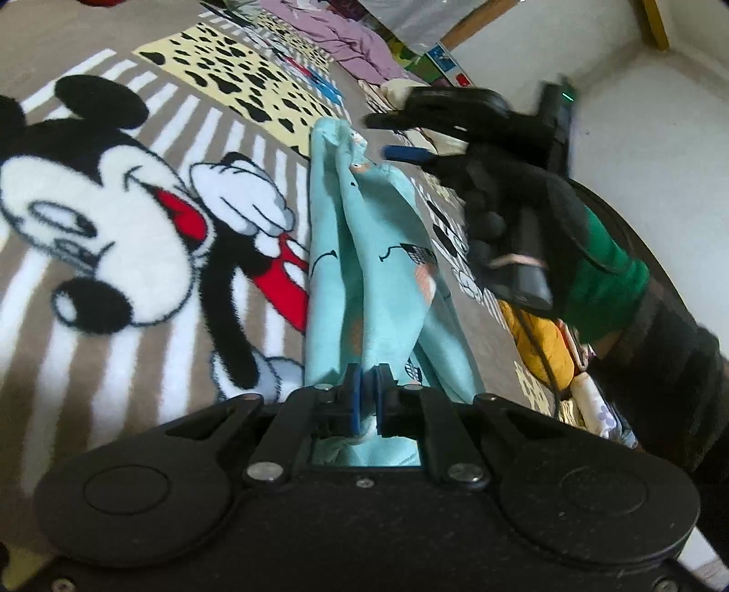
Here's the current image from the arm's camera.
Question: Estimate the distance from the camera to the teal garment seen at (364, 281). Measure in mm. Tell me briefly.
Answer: Its depth is about 194 millimeters.

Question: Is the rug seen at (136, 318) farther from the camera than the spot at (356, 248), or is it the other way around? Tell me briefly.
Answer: My answer is the spot at (356, 248).

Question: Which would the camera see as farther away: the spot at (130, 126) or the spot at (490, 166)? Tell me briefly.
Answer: That would be the spot at (490, 166).

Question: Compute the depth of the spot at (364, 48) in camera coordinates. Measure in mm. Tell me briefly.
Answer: Estimated at 1033 millimeters.

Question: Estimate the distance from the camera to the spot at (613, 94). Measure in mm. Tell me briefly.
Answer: About 1354 millimeters from the camera.

